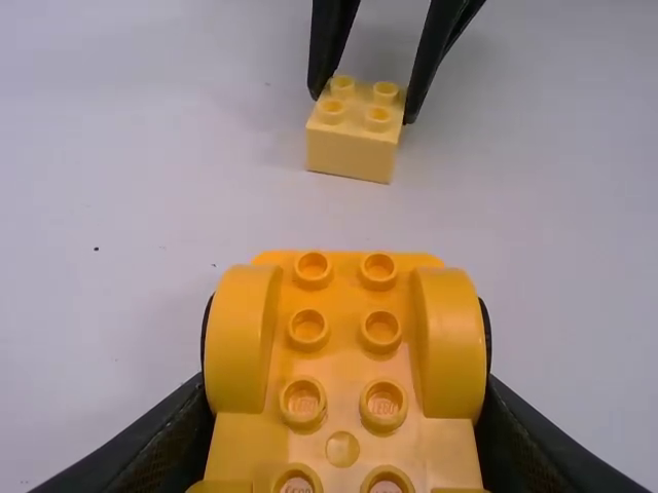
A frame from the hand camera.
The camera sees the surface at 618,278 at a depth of 12.5 centimeters.
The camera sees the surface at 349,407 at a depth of 8.0 centimeters.
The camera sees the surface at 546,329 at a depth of 11.4 centimeters.
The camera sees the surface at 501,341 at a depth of 11.2 centimeters.
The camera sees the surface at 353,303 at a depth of 9.5 centimeters.
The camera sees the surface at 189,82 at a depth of 18.7 centimeters.
